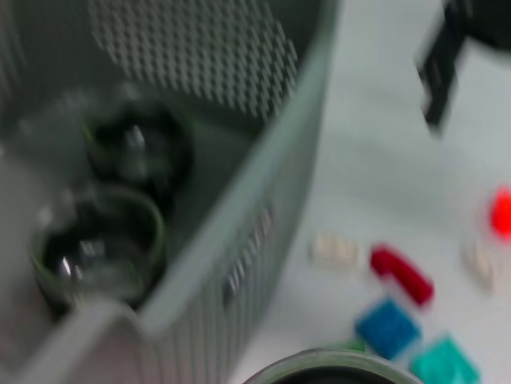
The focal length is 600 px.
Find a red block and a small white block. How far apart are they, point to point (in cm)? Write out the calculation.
Red block: pixel (509, 217), depth ≈ 44.5 cm
Small white block: pixel (331, 250), depth ≈ 41.2 cm
Offset across the image ≈ 13.3 cm
Depth offset = 44.5 − 41.2 = 3.3 cm
Total distance = √(offset across the image² + depth offset²) = √(13.3² + 3.3²) = 13.7 cm
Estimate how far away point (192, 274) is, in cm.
21.2
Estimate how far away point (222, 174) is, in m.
0.462
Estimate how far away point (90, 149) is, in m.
0.422
